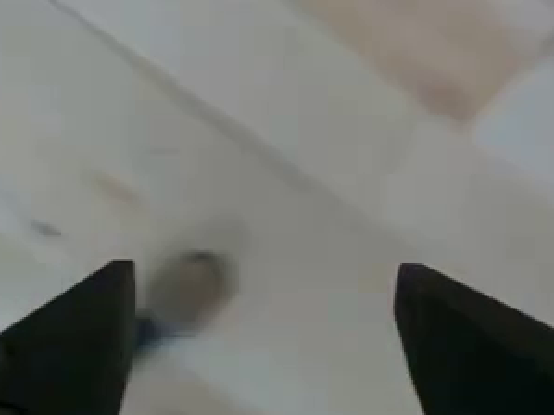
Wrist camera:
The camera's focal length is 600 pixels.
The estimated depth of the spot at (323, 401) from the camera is 10 in.
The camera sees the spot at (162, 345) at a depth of 10 in.
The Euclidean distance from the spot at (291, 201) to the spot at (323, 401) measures 3 in.
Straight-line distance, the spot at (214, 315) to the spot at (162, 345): 1 in.
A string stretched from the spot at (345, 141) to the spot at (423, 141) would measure 1 in.
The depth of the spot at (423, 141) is 8 in.
